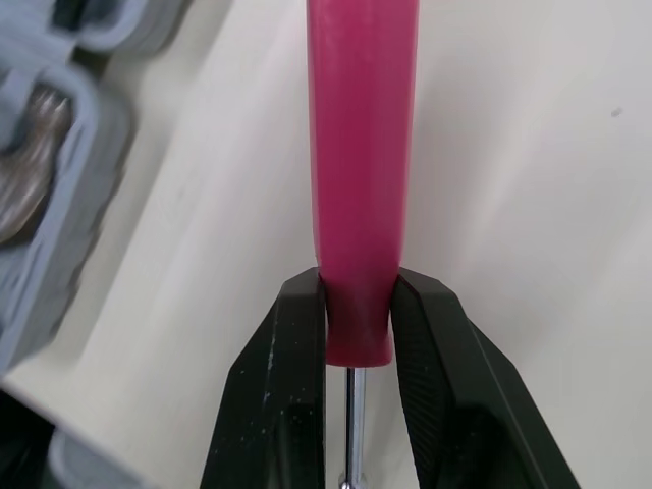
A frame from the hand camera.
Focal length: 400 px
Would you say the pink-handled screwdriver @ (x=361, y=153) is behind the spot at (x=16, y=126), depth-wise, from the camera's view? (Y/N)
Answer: N.
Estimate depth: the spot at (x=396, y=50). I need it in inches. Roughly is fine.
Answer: About 3 in.
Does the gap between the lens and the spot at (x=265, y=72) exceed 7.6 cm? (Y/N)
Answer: Y.
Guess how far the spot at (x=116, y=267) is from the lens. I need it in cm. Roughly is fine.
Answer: About 15 cm.
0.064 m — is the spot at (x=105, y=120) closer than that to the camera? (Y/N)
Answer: N.
